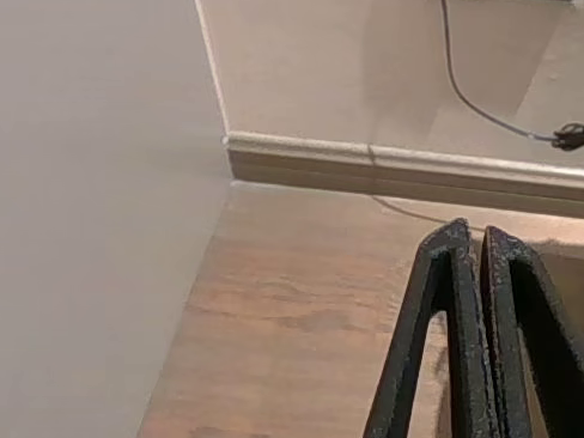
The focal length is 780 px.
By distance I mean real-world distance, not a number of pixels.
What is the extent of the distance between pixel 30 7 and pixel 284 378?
0.454 metres

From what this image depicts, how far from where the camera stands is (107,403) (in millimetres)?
769

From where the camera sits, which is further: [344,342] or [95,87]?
[344,342]

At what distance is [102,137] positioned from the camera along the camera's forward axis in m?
0.721

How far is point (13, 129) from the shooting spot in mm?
596

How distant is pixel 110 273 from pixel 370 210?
0.383m

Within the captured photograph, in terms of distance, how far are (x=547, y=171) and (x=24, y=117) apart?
0.610 metres

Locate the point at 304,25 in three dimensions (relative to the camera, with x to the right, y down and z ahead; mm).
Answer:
(16, -211, 876)

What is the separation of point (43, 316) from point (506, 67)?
535 mm

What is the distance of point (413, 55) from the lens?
2.844ft

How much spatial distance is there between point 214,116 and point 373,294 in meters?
0.290

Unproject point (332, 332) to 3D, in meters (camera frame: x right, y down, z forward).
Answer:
(0.047, 0.131, 0.895)

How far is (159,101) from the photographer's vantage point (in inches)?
32.54

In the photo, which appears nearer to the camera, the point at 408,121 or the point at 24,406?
the point at 24,406

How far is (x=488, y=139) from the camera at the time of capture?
0.931 m

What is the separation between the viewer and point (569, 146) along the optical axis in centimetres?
84.9

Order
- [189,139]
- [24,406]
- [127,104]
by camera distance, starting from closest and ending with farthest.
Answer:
[24,406] → [127,104] → [189,139]

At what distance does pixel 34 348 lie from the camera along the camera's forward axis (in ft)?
2.110

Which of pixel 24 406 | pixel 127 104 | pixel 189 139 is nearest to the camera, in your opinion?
pixel 24 406

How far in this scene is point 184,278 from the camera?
0.929 metres

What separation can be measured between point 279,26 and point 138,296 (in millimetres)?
332

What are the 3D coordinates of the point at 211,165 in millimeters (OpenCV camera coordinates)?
(-96, -63, 983)

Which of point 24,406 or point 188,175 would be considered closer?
point 24,406
